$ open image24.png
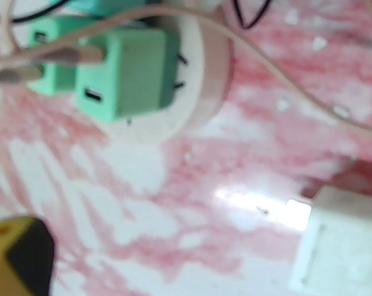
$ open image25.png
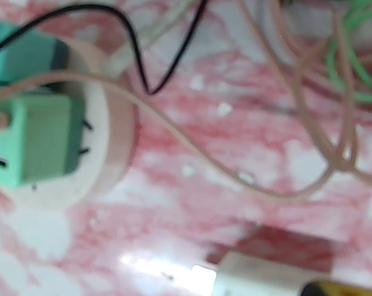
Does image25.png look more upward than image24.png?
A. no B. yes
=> B
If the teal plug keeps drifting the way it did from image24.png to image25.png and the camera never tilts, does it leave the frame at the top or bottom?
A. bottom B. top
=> A
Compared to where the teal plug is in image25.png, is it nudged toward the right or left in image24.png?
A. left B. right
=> B
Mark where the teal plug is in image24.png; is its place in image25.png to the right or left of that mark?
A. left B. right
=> A
